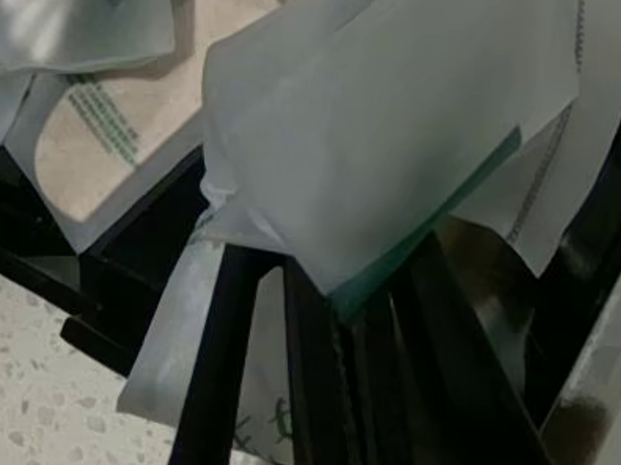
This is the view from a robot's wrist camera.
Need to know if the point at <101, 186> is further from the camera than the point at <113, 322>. yep
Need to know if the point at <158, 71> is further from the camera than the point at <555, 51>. yep
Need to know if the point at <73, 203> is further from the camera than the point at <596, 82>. yep
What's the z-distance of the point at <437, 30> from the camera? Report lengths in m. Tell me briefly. 0.106 metres.
